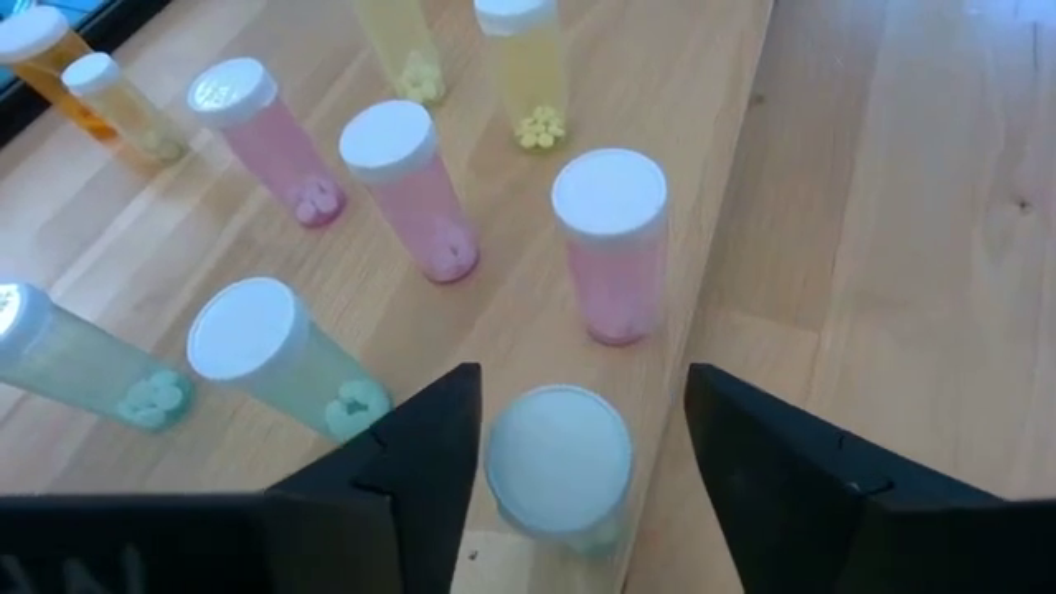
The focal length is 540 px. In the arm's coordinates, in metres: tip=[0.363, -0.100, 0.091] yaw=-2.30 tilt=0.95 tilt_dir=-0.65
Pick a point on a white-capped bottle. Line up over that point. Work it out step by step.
White-capped bottle: at (561, 459)
Spot straight below the gripper: (582, 394)
Offset right in the image ≈ -0.004 m
Offset up in the image ≈ -0.016 m
Image right, in the arm's axes = (cos(yaw), sin(yaw)) = (cos(-2.30), sin(-2.30)) = (-0.666, -0.746)
Image up, in the arm's axes = (-sin(yaw), cos(yaw)) = (0.746, -0.666)
Move = offset right · image right + offset up · image up = -0.004 · (-0.666, -0.746) + (-0.016) · (0.746, -0.666) = (-0.009, 0.014) m
New position = tip + move = (0.363, -0.100) + (-0.009, 0.014) = (0.354, -0.086) m
Distance to move = √((-0.009)² + 0.014²) = 0.017 m
Lined up to begin with (within 0.02 m)? 0.017 < 0.02, so yes
